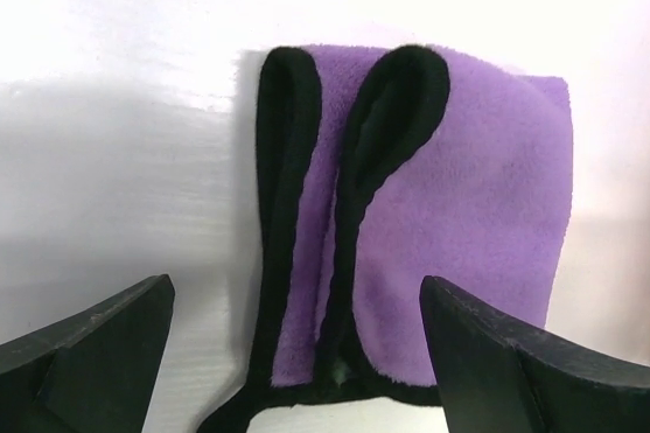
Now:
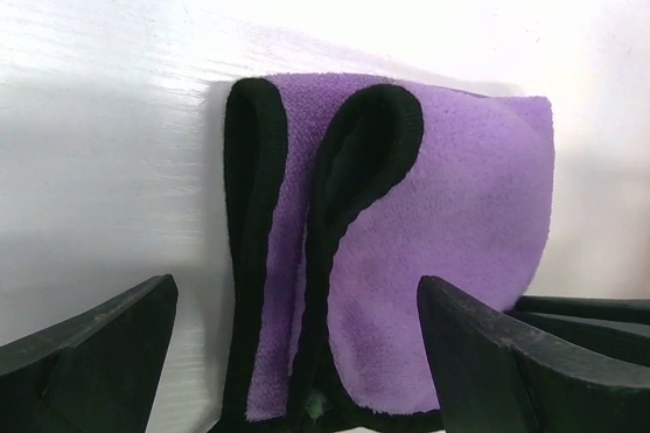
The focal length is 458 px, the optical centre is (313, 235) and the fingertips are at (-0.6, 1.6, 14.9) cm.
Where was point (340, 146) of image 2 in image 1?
[369, 111]
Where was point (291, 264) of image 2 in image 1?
[319, 232]
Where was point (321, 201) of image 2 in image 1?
[350, 166]
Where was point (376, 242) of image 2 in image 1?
[401, 213]
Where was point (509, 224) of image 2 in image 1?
[532, 198]
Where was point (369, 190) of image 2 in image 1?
[396, 153]
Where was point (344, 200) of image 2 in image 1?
[372, 163]
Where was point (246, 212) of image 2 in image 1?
[279, 176]
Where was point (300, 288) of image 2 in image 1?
[328, 255]
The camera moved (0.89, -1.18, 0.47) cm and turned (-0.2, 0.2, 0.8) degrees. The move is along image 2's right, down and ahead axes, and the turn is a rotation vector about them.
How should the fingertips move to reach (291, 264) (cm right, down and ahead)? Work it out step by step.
Same point in image 1: (319, 232)
Lens distortion: small
With the camera's turn undone = (319, 232) rotated by (0.2, -0.2, -0.8) degrees = (317, 230)
Disparity in y = 230 − 264 = -34 px
Pixels from centre = 230 − 235 = -5 px
Depth = (focal length × move down − pixels from centre × move ahead) ÷ disparity = (458 × (-1.18) − (-5) × 0.47) ÷ (-34) = (-540.44 − (-2.35)) ÷ (-34) = -538.09 ÷ (-34) = 15.8 cm
Right of the camera = (x − centre x) × depth ÷ focal length = (291 − 313) × 15.8 ÷ 458 = -0.8 cm
Down from the camera = (y − centre y) × depth ÷ focal length = (264 − 235) × 15.8 ÷ 458 = 1.0 cm
From the fingertips = (right, down, depth) − fingertips = (-0.8, 1.0, 15.8) − (-0.6, 1.6, 14.9) = (-0.2, -0.6, 0.9) cm
Between the fingers? maybe
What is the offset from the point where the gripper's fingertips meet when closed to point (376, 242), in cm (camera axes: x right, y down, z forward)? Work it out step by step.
Same point in image 1: (401, 213)
Lens distortion: small
With the camera's turn undone = (401, 213) rotated by (0.2, -0.2, -0.8) degrees = (399, 210)
Disparity in y = 210 − 242 = -32 px
Pixels from centre = 210 − 235 = -25 px
Depth = (focal length × move down − pixels from centre × move ahead) ÷ disparity = (458 × (-1.18) − (-25) × 0.47) ÷ (-32) = (-540.44 − (-11.75)) ÷ (-32) = -528.69 ÷ (-32) = 16.5 cm
Right of the camera = (x − centre x) × depth ÷ focal length = (376 − 313) × 16.5 ÷ 458 = 2.3 cm
Down from the camera = (y − centre y) × depth ÷ focal length = (242 − 235) × 16.5 ÷ 458 = 0.3 cm
From the fingertips = (right, down, depth) − fingertips = (2.3, 0.3, 16.5) − (-0.6, 1.6, 14.9) = (2.9, -1.3, 1.6) cm
Between the fingers? no
